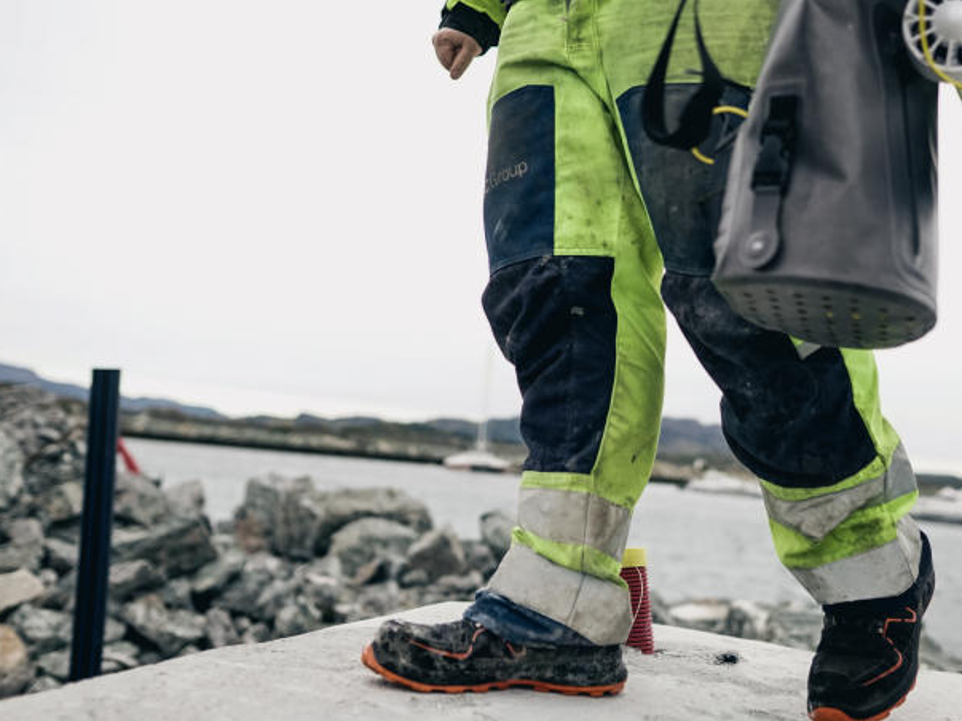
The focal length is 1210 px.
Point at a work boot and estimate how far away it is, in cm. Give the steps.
Pixel: (488, 662)
Edges: (361, 653), (626, 675)
Size in pixels = sqrt((626 - 361)^2 + (675 - 653)^2) = 266 px
Real size: about 33.8 cm
Distance = focal length * real size / size in pixels = 1210 * 33.8 / 266 = 153.8 cm
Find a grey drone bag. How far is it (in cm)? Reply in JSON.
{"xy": [838, 112], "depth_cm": 122.7}
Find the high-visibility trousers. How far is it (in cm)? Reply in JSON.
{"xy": [635, 265], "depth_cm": 170.0}
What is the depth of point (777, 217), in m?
1.199
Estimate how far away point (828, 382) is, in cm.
150.6
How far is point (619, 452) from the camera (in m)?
1.639
